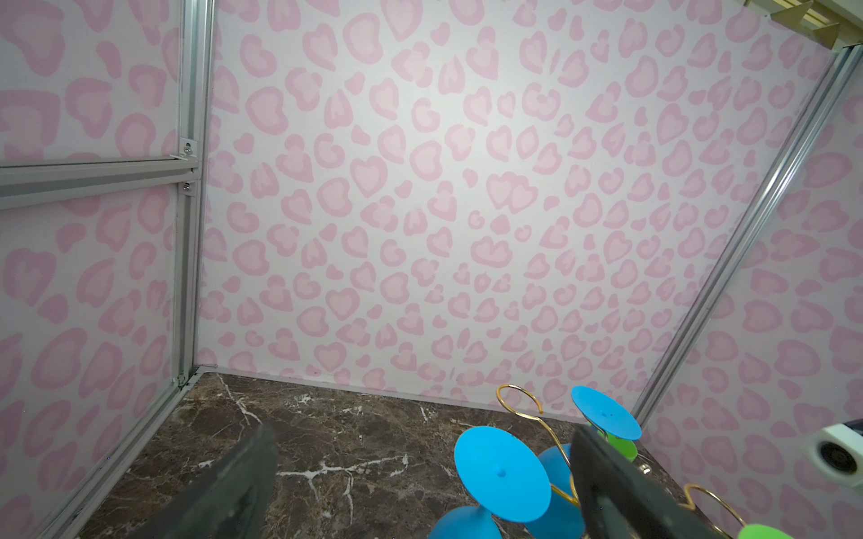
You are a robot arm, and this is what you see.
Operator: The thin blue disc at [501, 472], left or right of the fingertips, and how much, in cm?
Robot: 6.7 cm to the right
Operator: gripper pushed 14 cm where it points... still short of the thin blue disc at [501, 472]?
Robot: no
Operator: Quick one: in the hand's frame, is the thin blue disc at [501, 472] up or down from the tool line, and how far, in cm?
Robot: 15.4 cm down
